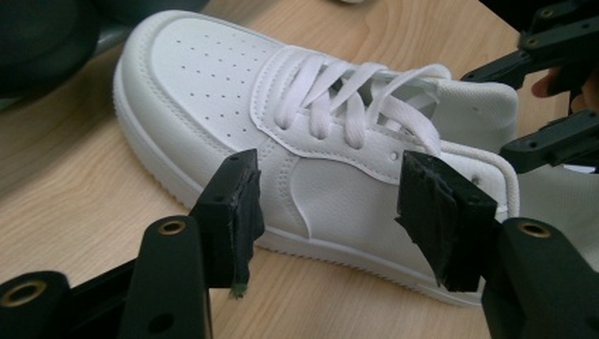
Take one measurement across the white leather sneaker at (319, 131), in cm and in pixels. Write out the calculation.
True span ≈ 10.4 cm
Edges: (284, 251), (341, 60)
Span in pixels = √((341 - 284)² + (251 - 60)²) = 199 px
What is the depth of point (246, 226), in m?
0.084
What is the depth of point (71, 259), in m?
0.145
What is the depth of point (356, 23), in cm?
29.6
